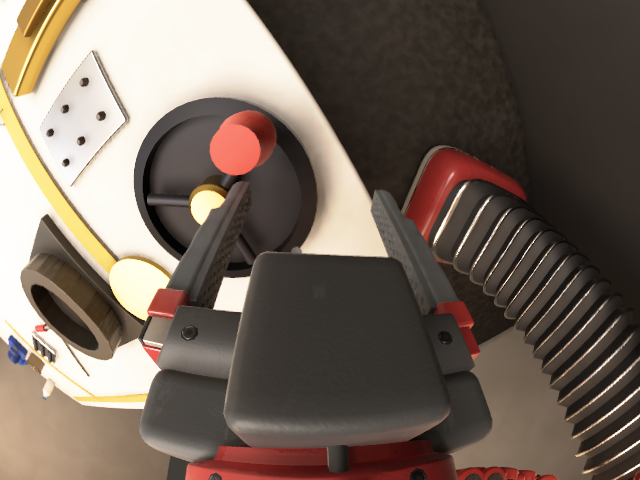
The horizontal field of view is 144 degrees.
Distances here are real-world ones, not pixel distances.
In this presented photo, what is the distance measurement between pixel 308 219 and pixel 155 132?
160mm

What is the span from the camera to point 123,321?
323 mm

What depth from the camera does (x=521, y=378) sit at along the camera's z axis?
1.391 m

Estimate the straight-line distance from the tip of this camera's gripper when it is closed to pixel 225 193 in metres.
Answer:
0.079

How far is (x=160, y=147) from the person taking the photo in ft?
0.631

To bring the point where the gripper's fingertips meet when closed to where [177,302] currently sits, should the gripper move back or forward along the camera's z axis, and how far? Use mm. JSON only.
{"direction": "back", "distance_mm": 95}

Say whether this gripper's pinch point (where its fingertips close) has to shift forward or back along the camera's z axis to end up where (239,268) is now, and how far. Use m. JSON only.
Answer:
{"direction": "forward", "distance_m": 0.092}

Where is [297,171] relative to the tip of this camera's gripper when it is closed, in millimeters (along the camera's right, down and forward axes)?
(-13, -27, 36)

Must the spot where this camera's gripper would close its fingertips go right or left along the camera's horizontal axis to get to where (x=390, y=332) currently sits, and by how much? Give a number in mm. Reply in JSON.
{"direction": "right", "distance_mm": 16}

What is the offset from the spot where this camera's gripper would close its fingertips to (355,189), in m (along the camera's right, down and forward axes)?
(0.039, -0.020, 0.075)

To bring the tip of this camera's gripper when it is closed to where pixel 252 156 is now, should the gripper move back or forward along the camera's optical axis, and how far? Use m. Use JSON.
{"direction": "back", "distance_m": 0.050}

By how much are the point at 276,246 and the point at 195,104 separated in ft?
0.513

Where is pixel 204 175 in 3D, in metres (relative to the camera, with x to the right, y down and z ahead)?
(-0.106, -0.059, 0.212)

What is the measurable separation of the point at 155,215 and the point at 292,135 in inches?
6.46

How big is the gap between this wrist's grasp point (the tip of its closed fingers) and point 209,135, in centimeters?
11.1

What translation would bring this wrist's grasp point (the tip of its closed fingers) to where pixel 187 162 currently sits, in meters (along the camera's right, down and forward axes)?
(-0.116, -0.042, 0.037)

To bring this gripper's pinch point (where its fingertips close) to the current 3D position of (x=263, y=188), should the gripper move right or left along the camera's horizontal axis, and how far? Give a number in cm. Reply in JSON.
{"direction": "left", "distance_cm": 4.6}

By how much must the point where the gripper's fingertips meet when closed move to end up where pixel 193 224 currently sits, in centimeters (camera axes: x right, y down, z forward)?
(-12.5, 1.3, 7.3)

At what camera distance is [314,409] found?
2.6cm

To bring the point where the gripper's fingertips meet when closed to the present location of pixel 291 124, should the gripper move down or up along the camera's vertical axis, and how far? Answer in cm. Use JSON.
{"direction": "up", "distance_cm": 7.1}
